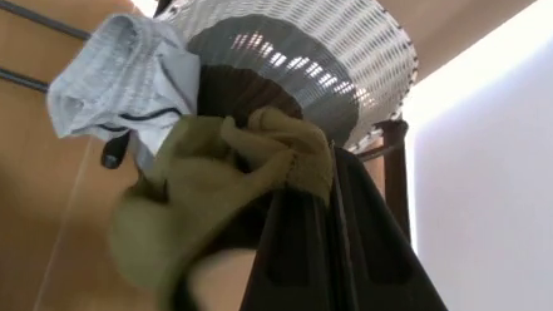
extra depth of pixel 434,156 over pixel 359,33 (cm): 30.1
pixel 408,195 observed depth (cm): 112.6
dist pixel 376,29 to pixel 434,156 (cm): 46.0
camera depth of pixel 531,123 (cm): 86.2
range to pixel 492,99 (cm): 96.9
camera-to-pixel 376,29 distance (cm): 76.9
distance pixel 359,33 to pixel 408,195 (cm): 52.8
